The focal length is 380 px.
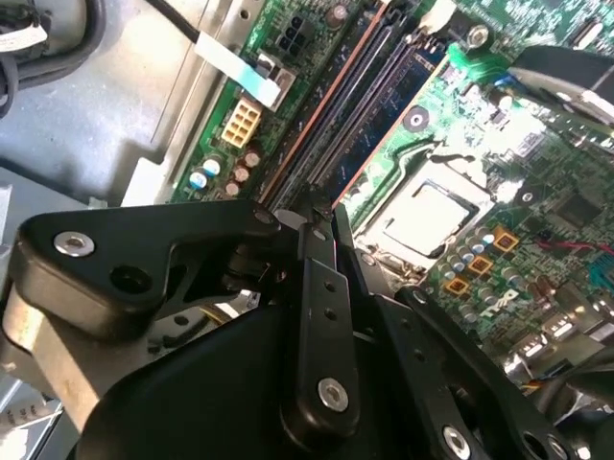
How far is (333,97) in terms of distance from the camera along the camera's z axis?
0.16 m

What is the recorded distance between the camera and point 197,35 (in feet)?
0.47

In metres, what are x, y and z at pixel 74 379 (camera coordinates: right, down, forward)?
(-0.038, 0.025, 0.062)

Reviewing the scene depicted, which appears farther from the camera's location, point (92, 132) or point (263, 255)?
point (92, 132)

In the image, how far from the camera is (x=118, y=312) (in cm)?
6.4

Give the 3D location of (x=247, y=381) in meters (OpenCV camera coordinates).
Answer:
(-0.010, 0.027, 0.066)

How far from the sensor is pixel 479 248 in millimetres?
204

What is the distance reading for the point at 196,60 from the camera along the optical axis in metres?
0.17

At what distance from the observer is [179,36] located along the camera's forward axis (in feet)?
0.55

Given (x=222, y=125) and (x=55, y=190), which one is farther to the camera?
(x=55, y=190)

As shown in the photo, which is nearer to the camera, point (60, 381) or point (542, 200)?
point (60, 381)

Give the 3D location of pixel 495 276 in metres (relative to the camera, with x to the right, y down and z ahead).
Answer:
(0.112, 0.028, 0.224)

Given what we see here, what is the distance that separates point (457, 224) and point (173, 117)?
15.4 cm

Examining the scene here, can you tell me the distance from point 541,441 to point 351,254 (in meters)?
0.07

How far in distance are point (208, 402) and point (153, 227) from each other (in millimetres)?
42

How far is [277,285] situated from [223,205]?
0.03 metres

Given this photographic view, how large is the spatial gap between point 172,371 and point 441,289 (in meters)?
0.20

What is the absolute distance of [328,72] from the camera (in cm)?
14.9

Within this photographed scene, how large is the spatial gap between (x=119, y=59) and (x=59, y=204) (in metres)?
0.08

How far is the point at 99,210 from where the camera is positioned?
0.268 feet

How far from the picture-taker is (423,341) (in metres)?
0.09

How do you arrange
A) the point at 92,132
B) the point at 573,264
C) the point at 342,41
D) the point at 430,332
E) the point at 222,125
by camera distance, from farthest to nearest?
the point at 573,264
the point at 92,132
the point at 222,125
the point at 342,41
the point at 430,332

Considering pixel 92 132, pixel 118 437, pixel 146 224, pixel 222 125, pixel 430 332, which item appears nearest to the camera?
pixel 118 437
